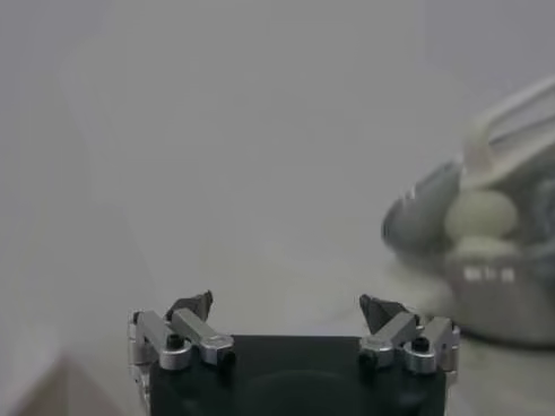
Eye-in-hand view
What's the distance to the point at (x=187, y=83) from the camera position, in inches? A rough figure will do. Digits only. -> 20
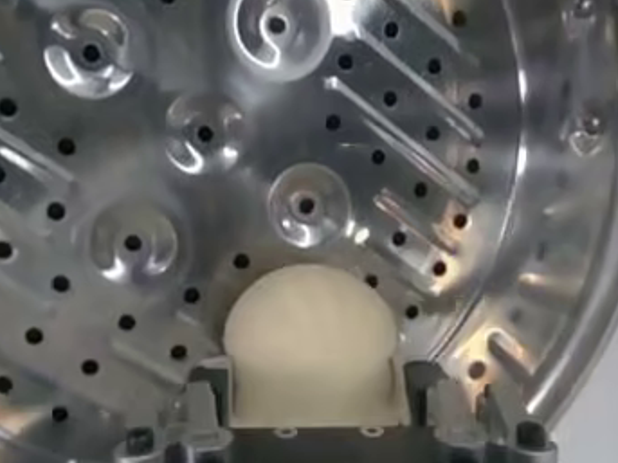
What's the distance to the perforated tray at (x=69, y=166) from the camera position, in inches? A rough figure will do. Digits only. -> 9
